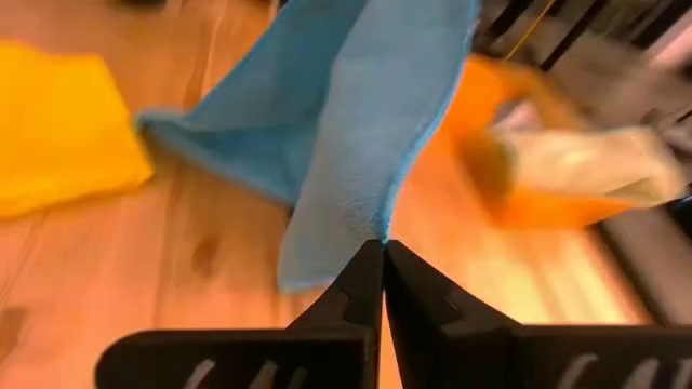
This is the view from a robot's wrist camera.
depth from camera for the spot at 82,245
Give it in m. 0.248
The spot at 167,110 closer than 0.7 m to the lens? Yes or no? yes
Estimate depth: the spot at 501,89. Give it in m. 0.557
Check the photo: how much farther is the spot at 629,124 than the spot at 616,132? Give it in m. 2.495
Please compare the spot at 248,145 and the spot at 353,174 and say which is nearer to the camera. spot at 353,174
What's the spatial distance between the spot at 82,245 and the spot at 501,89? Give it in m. 0.568
